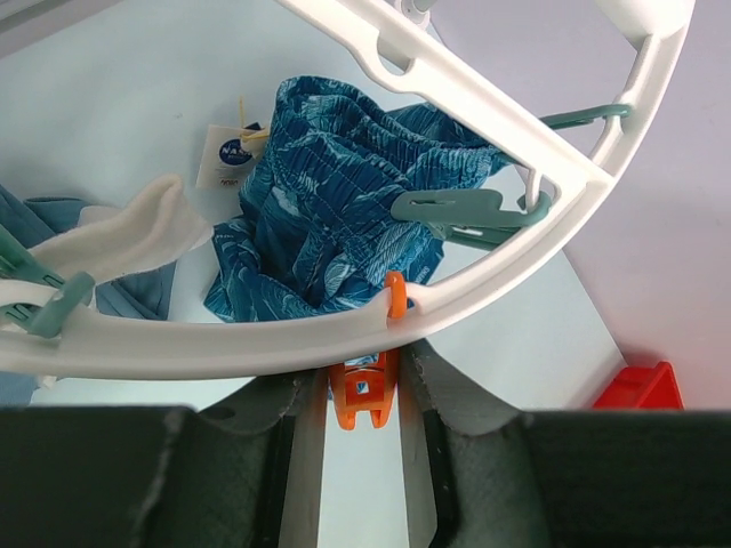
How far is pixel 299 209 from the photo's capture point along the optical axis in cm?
23.4

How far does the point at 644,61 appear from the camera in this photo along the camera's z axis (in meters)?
0.162

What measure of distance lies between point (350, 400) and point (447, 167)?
4.92 inches

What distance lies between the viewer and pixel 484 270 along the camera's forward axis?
0.418 feet

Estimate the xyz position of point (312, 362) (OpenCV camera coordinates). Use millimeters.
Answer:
(-13, 19, 103)

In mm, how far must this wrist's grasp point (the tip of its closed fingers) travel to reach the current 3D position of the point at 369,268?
44

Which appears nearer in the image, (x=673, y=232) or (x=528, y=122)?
(x=528, y=122)

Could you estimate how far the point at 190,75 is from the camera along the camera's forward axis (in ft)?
1.418

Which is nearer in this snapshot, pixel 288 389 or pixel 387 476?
pixel 288 389

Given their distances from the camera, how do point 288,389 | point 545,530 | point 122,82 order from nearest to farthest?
1. point 545,530
2. point 288,389
3. point 122,82

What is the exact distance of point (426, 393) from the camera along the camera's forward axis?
0.291 feet

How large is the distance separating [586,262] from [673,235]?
0.153 meters

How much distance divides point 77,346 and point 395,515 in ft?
1.715

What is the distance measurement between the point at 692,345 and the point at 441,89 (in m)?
0.894

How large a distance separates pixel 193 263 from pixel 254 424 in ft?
1.226

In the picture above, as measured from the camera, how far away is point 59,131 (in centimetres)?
37.1

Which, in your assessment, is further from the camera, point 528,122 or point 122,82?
point 122,82

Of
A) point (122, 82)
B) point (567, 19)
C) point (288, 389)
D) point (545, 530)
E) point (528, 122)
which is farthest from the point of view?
point (567, 19)

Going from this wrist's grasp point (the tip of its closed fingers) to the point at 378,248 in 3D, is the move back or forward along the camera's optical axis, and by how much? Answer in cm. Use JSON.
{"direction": "forward", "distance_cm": 3.8}

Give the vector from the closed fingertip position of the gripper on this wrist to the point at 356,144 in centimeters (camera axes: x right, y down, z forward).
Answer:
(-0.5, -8.6, 8.4)

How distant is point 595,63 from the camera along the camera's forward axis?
0.548 m

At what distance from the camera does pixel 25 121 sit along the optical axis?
0.359m

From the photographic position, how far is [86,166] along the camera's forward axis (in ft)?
1.240

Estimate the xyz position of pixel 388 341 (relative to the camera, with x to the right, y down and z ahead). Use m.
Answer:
(0.004, 0.016, 0.112)

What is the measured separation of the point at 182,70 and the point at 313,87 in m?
0.238

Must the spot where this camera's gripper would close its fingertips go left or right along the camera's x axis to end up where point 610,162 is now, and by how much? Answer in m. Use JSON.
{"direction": "right", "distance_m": 0.081}

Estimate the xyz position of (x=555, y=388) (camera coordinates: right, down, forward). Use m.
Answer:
(0.292, 0.176, 0.720)
